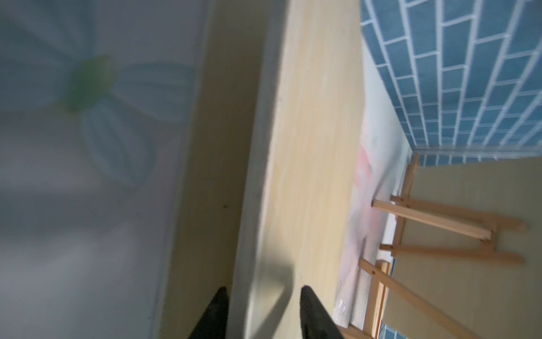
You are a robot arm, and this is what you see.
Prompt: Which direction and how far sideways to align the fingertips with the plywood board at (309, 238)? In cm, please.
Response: right 2.8cm

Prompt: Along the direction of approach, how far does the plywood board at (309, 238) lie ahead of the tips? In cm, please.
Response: 2.8cm

